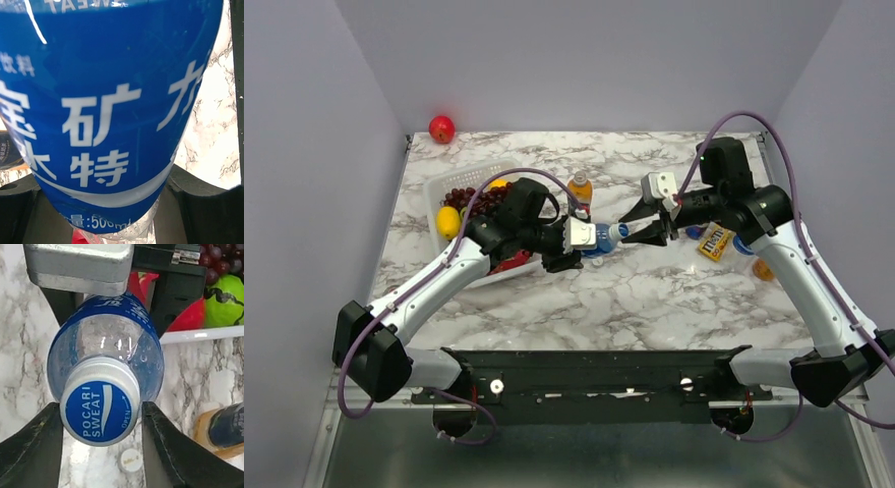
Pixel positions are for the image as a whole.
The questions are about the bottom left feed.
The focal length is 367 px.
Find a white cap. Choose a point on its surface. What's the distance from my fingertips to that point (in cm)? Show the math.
Where the fingertips would meet: pixel (102, 411), depth: about 14.9 cm
White cap: pixel (132, 460), depth: about 45.4 cm
Ahead = object depth - fingertip depth = 45.4 - 14.9 = 30.5 cm
Right of the fingertips: about 2.6 cm
Down from the fingertips: about 10.1 cm
Straight-line distance = sqrt(ahead^2 + right^2 + down^2) = sqrt(30.5^2 + 2.6^2 + 10.1^2) = 32.2 cm
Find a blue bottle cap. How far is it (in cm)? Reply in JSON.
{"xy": [100, 410], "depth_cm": 13.5}
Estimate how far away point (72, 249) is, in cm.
13.2
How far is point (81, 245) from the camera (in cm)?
13.2
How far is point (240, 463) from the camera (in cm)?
50.0
